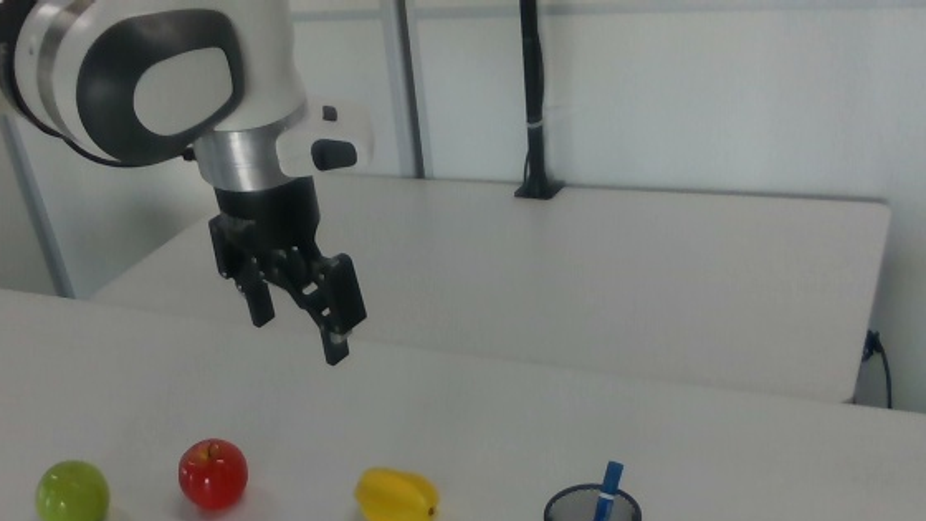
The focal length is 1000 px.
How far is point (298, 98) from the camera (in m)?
0.70
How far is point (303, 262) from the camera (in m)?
0.77
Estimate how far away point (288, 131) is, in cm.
69.6
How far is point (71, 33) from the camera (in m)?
0.60
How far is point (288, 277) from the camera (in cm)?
78.5
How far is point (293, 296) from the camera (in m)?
0.79
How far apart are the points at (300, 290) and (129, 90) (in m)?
0.23
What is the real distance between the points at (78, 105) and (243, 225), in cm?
17.4
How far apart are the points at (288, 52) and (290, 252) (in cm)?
15.3
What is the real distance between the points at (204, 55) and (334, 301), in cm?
21.7
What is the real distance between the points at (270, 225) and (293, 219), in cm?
1.8
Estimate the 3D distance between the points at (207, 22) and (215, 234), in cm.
23.5
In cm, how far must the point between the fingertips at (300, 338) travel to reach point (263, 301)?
4.8
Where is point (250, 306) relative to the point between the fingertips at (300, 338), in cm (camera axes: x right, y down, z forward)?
-4.3, -2.7, 0.4
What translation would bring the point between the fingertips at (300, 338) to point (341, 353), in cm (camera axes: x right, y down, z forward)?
3.8, 1.5, -4.2
